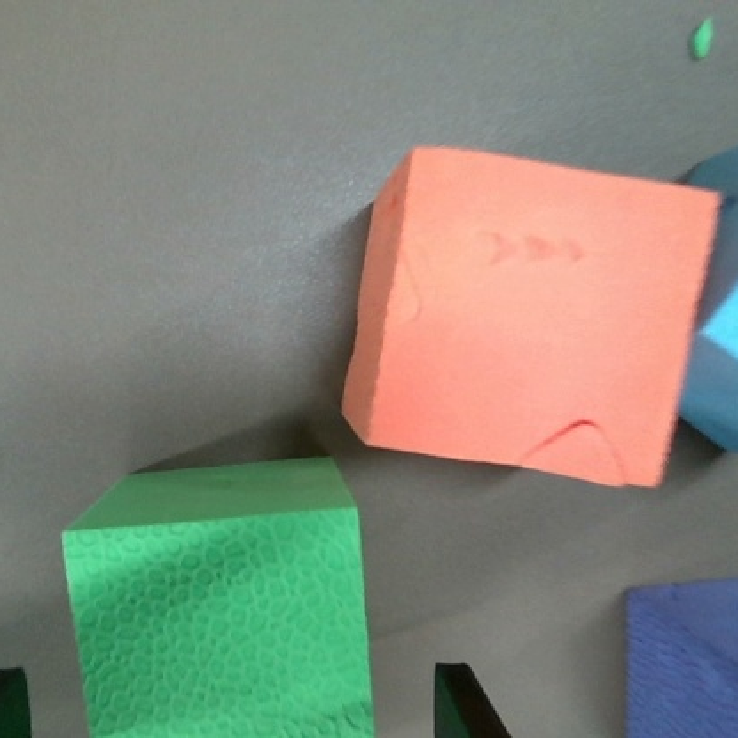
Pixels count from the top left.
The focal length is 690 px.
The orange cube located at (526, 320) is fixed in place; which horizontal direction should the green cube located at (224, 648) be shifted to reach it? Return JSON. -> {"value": "right"}
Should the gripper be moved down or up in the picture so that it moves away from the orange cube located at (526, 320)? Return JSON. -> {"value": "down"}
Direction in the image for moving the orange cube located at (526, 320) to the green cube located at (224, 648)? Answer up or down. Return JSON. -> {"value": "down"}
